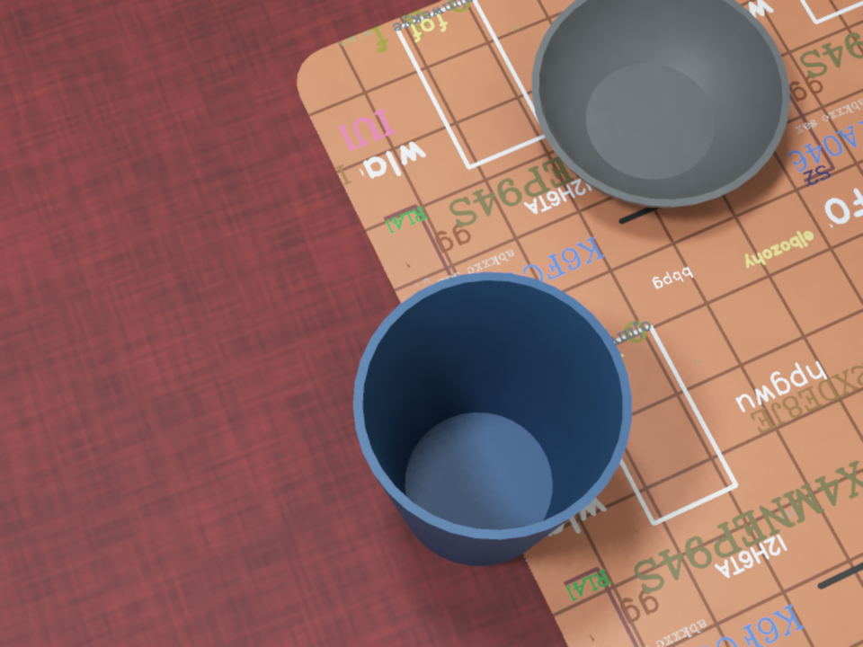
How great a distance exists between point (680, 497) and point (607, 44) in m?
0.19

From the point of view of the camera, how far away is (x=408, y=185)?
66.1cm

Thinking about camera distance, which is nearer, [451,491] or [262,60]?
[451,491]

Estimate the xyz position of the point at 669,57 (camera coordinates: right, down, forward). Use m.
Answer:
(0.100, -0.112, 0.676)

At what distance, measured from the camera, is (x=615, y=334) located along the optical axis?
0.64 m

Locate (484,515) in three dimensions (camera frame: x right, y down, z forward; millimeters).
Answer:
(20, 73, 611)

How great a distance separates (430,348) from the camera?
1.839ft

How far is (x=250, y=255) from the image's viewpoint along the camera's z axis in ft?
2.13

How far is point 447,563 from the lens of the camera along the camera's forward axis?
610 millimetres

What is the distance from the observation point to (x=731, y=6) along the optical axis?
2.147 feet

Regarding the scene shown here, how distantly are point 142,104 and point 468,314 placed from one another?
0.667 feet

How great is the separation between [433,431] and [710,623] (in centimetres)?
12.7

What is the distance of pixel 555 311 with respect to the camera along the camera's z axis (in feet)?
1.75

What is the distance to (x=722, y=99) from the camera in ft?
2.19

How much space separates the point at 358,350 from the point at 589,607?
135mm

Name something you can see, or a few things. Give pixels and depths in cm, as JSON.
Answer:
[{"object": "cup", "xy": [491, 412], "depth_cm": 62.4}]

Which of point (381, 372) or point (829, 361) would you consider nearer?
point (381, 372)

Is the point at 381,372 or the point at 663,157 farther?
the point at 663,157
